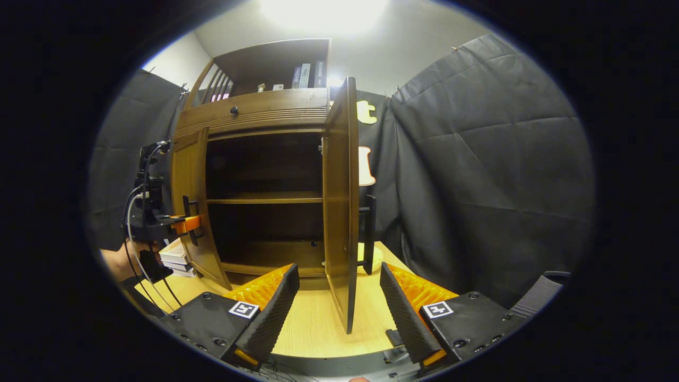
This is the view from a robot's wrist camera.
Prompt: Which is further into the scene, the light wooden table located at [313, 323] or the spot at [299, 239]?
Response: The spot at [299, 239]

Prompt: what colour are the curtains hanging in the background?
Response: they're black.

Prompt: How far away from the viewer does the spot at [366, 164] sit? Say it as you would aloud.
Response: One hundred twenty-eight centimetres

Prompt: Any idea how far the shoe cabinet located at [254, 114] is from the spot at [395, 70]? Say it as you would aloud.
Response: One hundred seventy-one centimetres

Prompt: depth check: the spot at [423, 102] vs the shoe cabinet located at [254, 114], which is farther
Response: The spot at [423, 102]

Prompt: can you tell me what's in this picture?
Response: a brown wooden cabinet with its doors open stands on a light wooden table, with black and orange gripper jaws in front and a hand-held device over on the left.

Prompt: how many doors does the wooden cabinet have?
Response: it has two doors.

